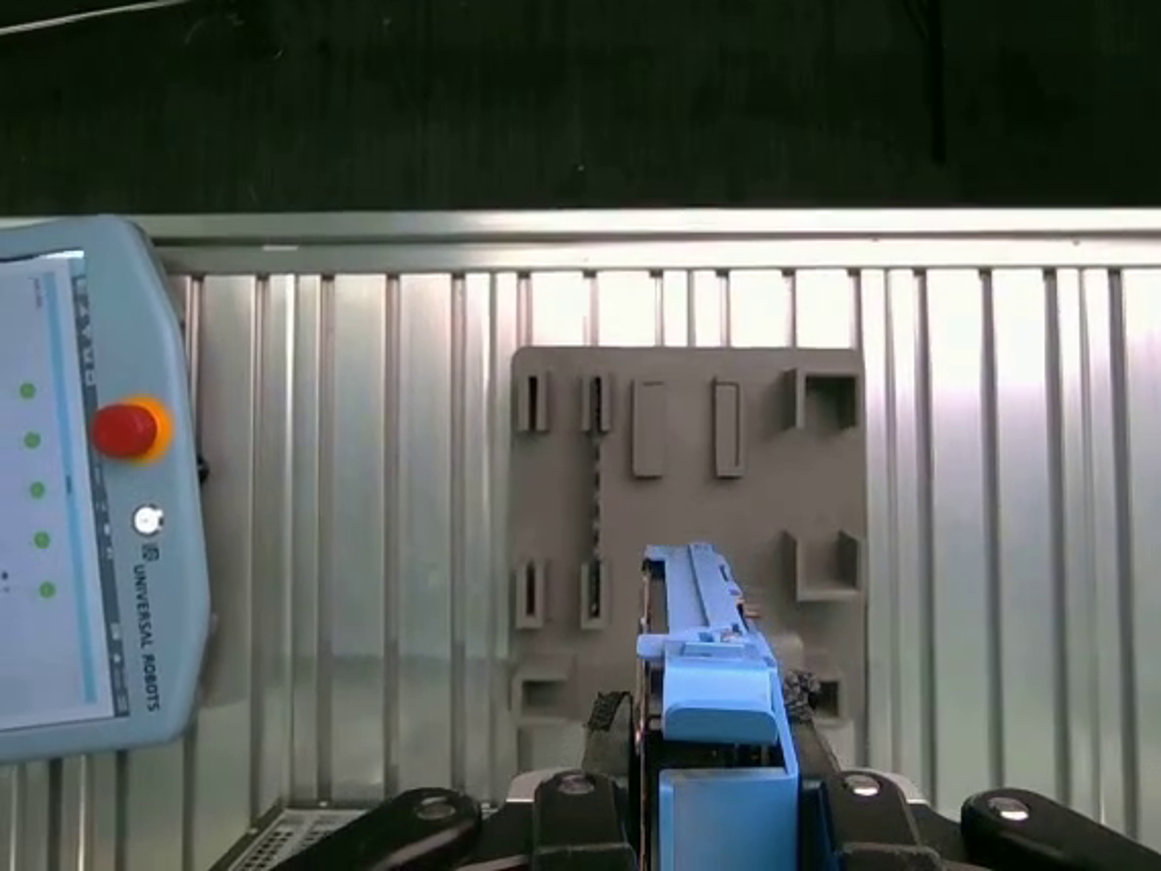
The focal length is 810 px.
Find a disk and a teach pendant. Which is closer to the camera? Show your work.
Disk: at (704, 676), depth ≈ 13.1 cm
Teach pendant: at (82, 506), depth ≈ 44.2 cm
Compare the depths: 13.1 < 44.2
Closer: disk
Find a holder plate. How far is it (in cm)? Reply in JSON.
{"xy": [684, 484], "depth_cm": 46.9}
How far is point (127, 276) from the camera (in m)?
0.44
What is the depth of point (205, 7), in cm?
124.2
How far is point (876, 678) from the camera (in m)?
0.48
